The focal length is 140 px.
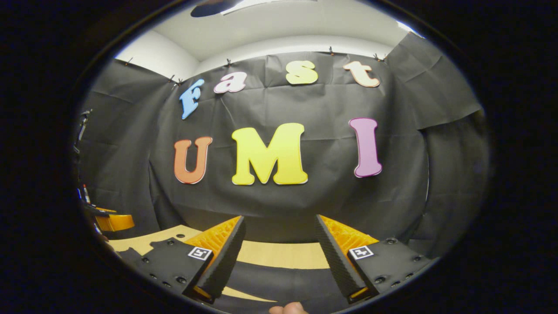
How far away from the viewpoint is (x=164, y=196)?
64.8cm

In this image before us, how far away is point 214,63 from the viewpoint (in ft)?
2.612

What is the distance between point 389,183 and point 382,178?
65mm

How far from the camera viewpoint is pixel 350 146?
571mm

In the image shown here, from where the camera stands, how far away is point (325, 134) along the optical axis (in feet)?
1.991

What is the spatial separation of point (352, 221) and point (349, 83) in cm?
88.7

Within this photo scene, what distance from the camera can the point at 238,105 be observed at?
0.695m

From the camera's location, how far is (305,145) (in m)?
0.609

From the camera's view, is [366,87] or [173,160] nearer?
[366,87]

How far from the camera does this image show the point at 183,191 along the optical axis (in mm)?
673

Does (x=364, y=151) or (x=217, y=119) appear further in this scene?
(x=217, y=119)

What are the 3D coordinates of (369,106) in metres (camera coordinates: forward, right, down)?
(0.592, 0.486, -0.335)

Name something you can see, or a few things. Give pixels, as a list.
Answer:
- jeans (283, 281)

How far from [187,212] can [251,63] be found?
121.7cm

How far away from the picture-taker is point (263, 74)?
733 millimetres

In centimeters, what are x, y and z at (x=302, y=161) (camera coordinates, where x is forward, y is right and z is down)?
(59.7, 10.0, 0.2)

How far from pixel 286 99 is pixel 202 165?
1.992 ft
